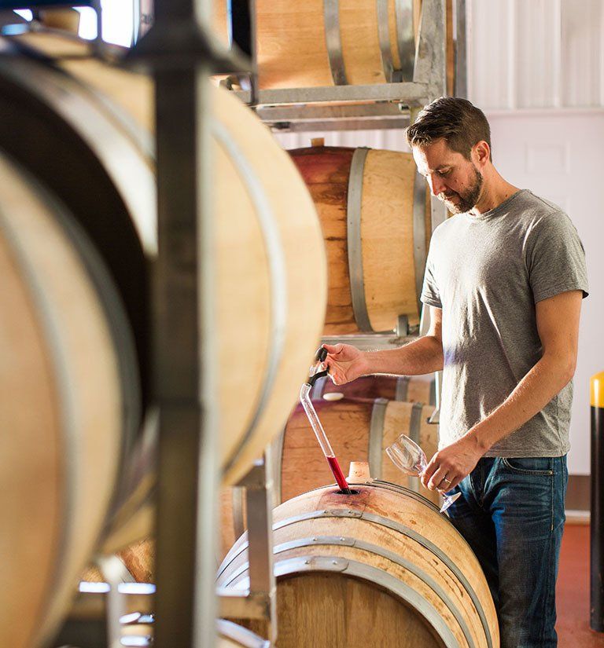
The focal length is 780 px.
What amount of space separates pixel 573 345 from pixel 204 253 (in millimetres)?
1811

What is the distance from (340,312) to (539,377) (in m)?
1.11

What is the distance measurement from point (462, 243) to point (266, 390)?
183 cm

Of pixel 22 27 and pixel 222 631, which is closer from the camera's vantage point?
pixel 22 27

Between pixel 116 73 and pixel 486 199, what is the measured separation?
1.87m

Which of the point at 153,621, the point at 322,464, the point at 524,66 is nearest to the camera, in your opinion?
the point at 153,621

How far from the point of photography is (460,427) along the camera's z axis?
244 centimetres

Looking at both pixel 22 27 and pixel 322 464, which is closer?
pixel 22 27

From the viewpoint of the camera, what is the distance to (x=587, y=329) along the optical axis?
20.5 ft

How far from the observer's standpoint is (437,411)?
2.99 meters

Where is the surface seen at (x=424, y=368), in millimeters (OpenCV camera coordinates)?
(438, 161, 2793)

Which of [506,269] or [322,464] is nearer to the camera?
[506,269]

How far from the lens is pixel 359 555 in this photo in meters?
1.73

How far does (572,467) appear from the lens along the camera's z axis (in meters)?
6.27

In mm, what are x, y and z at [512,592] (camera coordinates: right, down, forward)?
(606, 775, 2246)

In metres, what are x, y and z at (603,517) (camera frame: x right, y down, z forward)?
(1.59, 1.02, 4.11)

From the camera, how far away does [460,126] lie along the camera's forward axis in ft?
7.78

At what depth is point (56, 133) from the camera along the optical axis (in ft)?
2.07

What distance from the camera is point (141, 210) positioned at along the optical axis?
63 centimetres

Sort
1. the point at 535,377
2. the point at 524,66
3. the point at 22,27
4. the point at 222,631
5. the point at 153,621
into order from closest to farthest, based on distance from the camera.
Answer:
the point at 153,621
the point at 22,27
the point at 222,631
the point at 535,377
the point at 524,66

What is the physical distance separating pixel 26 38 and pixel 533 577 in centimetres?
203

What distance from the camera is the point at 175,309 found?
575 millimetres

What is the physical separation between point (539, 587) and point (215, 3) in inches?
87.2
